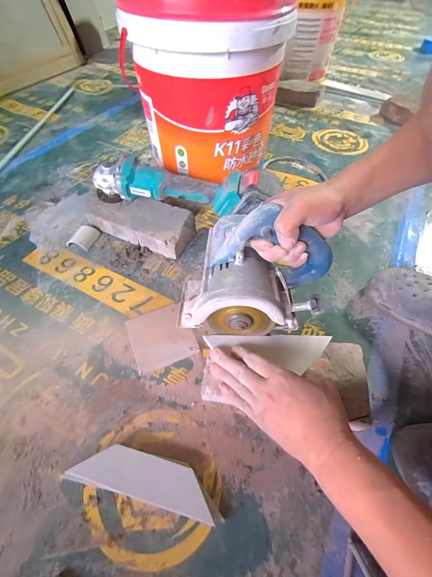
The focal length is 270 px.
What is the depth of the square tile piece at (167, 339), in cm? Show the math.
Endpoints: (133, 355), (193, 330)
Physical span: about 10.7 cm
Span in pixels = sqrt((193 - 133)^2 + (355 - 330)^2) = 65 px
Depth = focal length * physical span / span in pixels = 270 * 10.7 / 65 = 44.4 cm
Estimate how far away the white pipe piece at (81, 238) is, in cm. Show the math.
Endpoints: (66, 246), (101, 232)
Physical span: about 7.9 cm
Span in pixels = sqrt((101 - 66)^2 + (246 - 232)^2) = 38 px
Depth = focal length * physical span / span in pixels = 270 * 7.9 / 38 = 56.1 cm
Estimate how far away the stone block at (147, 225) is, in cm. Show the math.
Endpoints: (94, 200), (191, 239)
Physical span: about 22.7 cm
Span in pixels = sqrt((191 - 94)^2 + (239 - 200)^2) = 105 px
Depth = focal length * physical span / span in pixels = 270 * 22.7 / 105 = 58.4 cm
